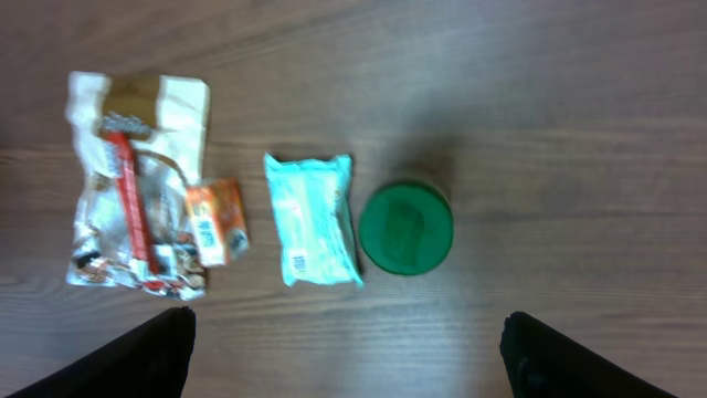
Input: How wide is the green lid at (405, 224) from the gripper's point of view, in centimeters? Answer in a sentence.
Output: A grasp on the green lid at (405, 224) requires a jaw opening of about 6.2 centimeters.
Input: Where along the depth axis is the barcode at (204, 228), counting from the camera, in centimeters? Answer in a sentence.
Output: The camera sees the barcode at (204, 228) at a depth of 31.4 centimeters.
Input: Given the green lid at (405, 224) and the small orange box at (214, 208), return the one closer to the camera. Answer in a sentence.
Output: Depth-wise, of the green lid at (405, 224) and the small orange box at (214, 208), the nearer is the green lid.
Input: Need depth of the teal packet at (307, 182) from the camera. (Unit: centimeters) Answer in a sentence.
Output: Relative to the camera, the teal packet at (307, 182) sits at a depth of 31.0 centimeters.
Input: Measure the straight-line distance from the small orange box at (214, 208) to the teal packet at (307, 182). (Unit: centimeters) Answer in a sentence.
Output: The segment joining the small orange box at (214, 208) and the teal packet at (307, 182) has a length of 8.5 centimeters.
